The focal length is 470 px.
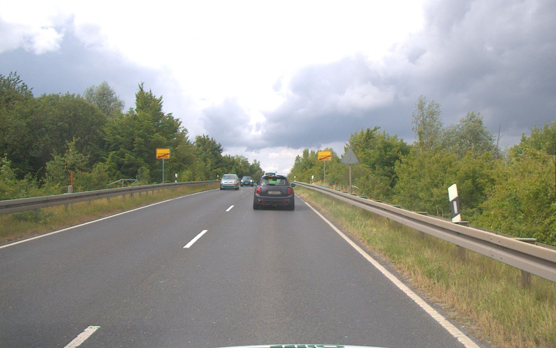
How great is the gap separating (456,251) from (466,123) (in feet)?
84.9

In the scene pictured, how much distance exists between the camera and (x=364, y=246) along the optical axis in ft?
33.0

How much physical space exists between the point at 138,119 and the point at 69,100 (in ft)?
20.5

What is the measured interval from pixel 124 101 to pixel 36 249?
156 feet

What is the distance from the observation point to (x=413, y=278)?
697 cm

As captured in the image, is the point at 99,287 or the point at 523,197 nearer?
the point at 99,287

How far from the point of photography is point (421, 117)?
117 feet

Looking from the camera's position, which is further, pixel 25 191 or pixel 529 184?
pixel 529 184

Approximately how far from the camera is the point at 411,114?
118ft

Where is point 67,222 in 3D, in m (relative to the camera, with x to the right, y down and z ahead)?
(-6.04, 1.37, 13.16)

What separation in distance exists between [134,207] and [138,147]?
18.7 metres

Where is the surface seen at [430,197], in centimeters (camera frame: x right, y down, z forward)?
(427, 71, 1354)

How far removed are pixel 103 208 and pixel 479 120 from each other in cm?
2491

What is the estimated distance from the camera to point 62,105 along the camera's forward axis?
37789 millimetres

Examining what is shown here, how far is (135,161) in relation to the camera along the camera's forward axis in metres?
36.8

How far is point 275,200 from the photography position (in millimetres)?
18731

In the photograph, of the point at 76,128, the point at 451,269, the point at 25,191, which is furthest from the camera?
the point at 76,128

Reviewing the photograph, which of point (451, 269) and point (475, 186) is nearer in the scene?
point (451, 269)

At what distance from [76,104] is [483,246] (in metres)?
40.4

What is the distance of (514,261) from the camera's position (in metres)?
5.35

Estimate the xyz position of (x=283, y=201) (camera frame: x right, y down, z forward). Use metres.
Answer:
(0.06, 1.15, 18.83)

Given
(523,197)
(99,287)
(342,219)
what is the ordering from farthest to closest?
(342,219) > (523,197) > (99,287)

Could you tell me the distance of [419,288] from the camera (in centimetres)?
629
